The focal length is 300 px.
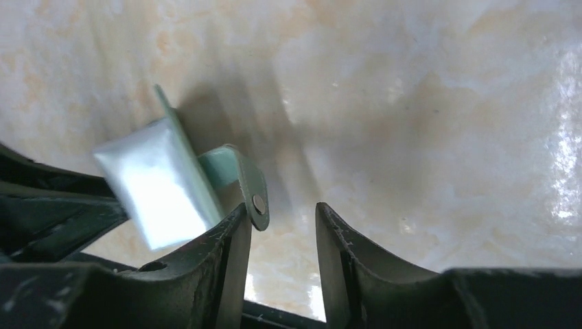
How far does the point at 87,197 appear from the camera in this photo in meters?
0.217

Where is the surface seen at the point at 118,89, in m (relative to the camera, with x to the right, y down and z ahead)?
(-0.148, -0.066, 0.252)

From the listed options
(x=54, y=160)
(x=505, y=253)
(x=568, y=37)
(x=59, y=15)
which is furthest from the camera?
(x=54, y=160)

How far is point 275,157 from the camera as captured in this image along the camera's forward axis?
191 mm

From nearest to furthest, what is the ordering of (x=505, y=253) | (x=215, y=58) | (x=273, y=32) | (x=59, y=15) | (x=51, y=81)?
(x=505, y=253)
(x=273, y=32)
(x=215, y=58)
(x=59, y=15)
(x=51, y=81)

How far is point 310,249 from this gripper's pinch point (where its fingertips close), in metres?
0.061

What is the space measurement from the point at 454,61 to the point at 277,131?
100 millimetres

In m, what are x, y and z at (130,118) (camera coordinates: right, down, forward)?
(-0.140, -0.042, 0.255)

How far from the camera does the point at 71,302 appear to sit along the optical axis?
1.20 inches

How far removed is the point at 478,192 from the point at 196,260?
0.423 ft

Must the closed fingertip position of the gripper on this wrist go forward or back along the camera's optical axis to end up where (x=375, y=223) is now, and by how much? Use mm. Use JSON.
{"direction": "forward", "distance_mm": 20}

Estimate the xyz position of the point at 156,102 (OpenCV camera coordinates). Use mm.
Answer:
(-106, -50, 233)

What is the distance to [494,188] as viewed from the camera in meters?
0.135

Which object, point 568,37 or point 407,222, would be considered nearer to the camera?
point 568,37

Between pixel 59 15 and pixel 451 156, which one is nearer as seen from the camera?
pixel 451 156

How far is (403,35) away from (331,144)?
65 millimetres

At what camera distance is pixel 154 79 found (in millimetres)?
227

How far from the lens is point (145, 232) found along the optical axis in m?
0.229

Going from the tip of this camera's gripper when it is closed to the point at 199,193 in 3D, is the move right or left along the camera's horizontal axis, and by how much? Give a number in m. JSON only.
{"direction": "left", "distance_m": 0.061}

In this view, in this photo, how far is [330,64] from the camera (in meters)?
0.157

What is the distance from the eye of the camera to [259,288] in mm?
233

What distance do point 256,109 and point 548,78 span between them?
0.143 m

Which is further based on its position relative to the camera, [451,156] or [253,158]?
[253,158]

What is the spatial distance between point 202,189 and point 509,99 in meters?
0.181

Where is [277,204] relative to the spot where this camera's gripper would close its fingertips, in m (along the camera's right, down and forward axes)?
(-0.005, 0.005, 0.051)

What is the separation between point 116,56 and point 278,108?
0.525ft

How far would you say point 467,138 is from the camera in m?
0.135
